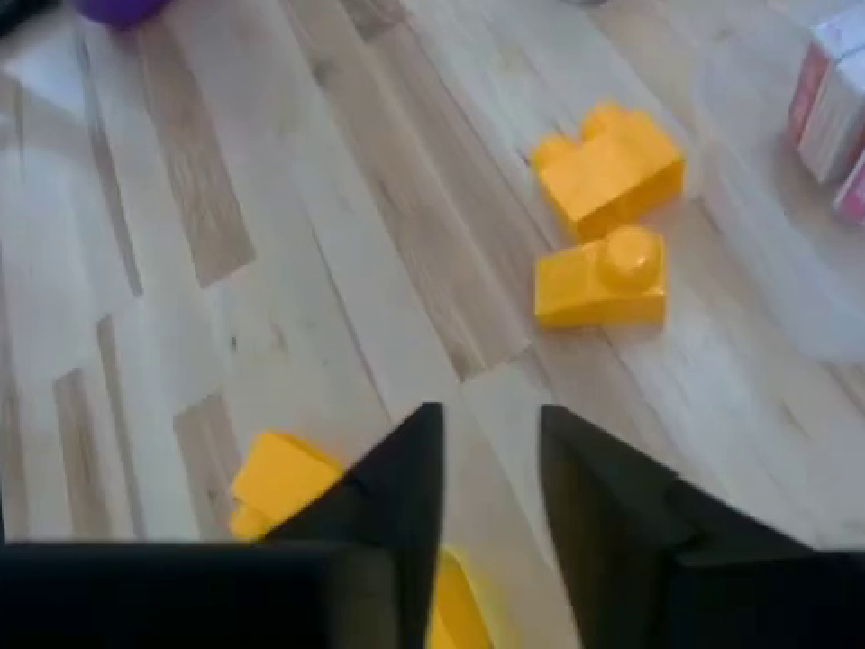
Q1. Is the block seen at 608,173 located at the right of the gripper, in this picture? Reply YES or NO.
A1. YES

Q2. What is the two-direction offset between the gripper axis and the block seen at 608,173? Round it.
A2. 3 inches to the right and 1 inch up

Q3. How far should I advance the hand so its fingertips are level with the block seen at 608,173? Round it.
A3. ~8 inches

